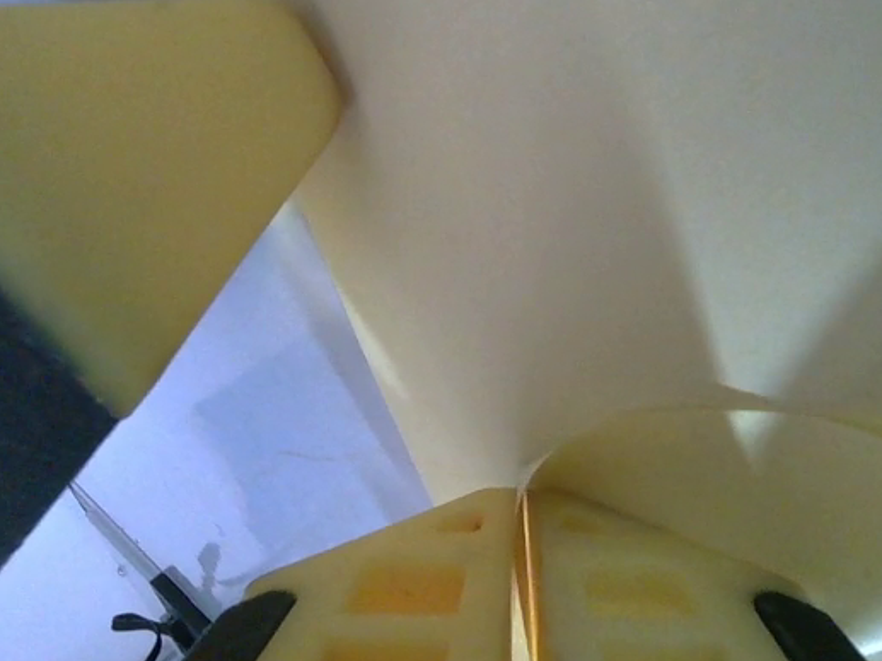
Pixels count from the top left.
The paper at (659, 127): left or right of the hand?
right
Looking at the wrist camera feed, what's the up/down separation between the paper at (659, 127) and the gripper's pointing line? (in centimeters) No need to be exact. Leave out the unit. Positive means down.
-6
